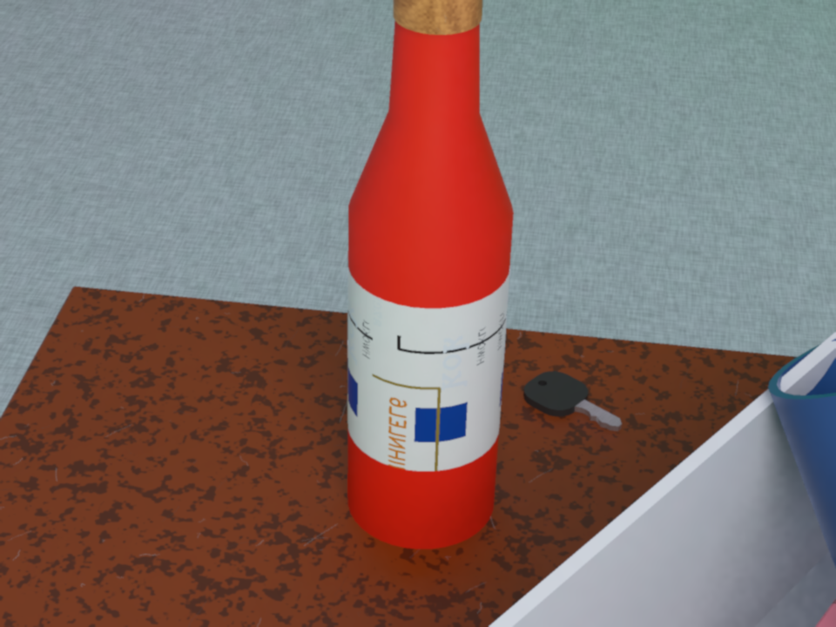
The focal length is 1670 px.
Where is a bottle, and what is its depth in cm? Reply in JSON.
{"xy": [428, 293], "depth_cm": 58.8}
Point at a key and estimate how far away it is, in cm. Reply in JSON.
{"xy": [565, 399], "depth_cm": 73.4}
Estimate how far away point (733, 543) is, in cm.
56.9
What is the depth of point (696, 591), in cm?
55.9
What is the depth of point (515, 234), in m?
2.36
